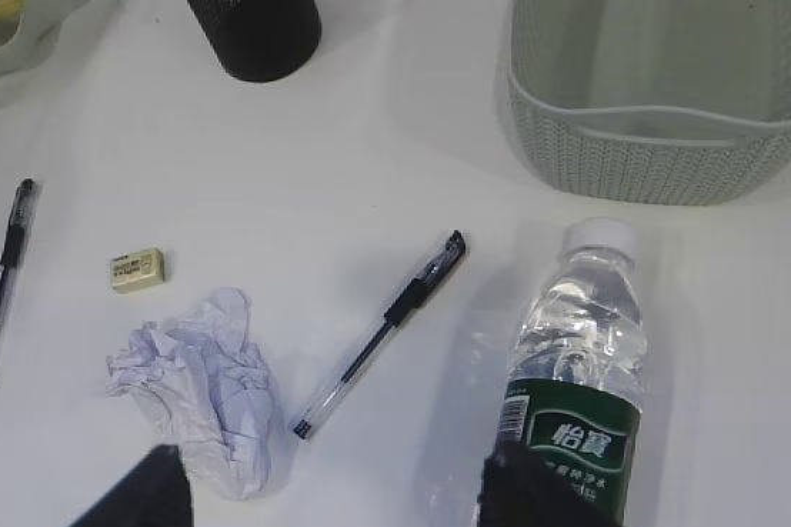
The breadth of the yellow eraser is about 2.5cm.
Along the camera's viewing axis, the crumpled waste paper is 36.3cm out.
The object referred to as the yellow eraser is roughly 3.5cm long.
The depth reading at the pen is 40.1cm.
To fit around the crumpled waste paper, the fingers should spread 7.3cm.
